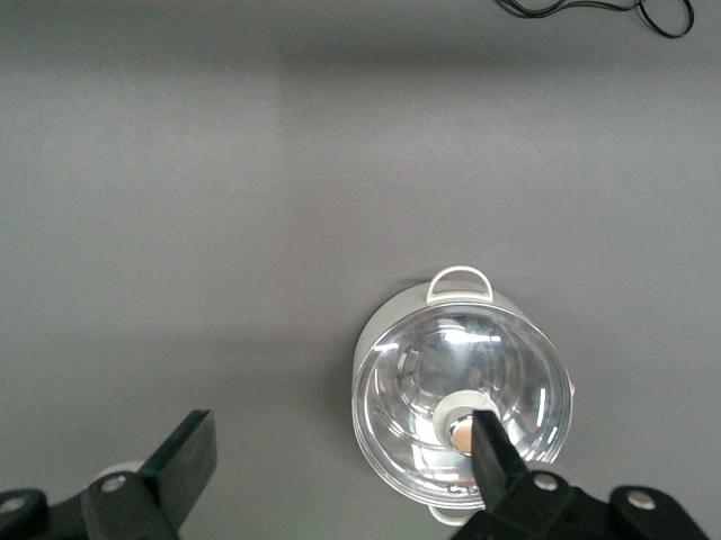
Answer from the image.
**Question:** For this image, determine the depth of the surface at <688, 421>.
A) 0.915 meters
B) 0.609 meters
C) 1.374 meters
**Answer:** B) 0.609 meters

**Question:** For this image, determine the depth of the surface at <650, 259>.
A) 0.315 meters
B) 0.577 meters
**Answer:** B) 0.577 meters

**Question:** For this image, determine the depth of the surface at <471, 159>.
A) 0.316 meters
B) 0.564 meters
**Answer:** B) 0.564 meters

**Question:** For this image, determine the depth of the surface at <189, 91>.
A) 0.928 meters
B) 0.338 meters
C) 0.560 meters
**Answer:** C) 0.560 meters

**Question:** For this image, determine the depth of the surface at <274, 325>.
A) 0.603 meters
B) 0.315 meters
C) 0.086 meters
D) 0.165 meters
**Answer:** A) 0.603 meters

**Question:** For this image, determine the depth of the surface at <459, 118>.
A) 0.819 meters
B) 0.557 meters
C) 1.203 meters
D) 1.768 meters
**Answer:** B) 0.557 meters

